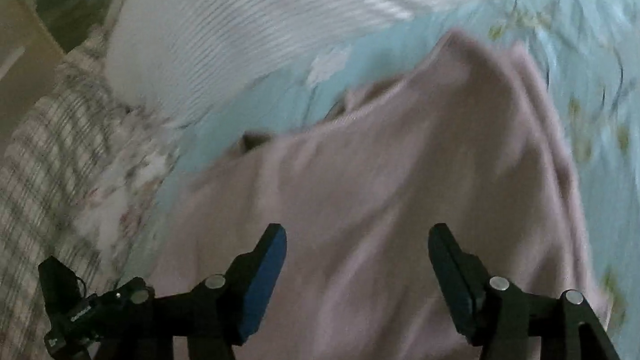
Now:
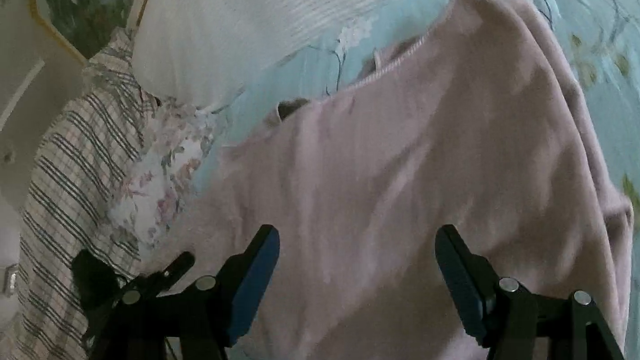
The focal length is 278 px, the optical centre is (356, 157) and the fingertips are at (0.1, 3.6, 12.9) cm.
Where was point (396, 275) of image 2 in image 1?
[353, 349]
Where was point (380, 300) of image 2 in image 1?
out of view
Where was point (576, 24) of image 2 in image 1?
[576, 85]
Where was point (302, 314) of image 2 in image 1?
out of view
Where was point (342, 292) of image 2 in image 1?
[298, 352]
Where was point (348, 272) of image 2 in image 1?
[306, 333]
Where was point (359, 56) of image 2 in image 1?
[330, 93]
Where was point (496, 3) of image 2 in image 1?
[488, 52]
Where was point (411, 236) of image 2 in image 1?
[371, 313]
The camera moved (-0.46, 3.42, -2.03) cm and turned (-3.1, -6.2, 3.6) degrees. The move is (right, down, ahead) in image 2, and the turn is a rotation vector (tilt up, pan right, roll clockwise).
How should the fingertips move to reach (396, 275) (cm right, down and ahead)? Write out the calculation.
Match in image 1: (353, 349)
Lens distortion: too large to triangulate
Depth ~ 17.4 cm
Right of the camera ~ 2.7 cm
Down from the camera ~ 7.9 cm
From the fingertips = (right, down, depth) - fingertips = (2.7, 7.9, 17.4) - (0.1, 3.6, 12.9) = (2.6, 4.3, 4.5) cm
Between the fingers? no
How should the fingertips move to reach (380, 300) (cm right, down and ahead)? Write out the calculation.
Match in image 1: out of view, so can't triangulate
Depth ~ 17.3 cm
Right of the camera ~ 1.6 cm
Down from the camera ~ 9.9 cm
From the fingertips = (right, down, depth) - fingertips = (1.6, 9.9, 17.3) - (0.1, 3.6, 12.9) = (1.5, 6.3, 4.4) cm
Between the fingers? no
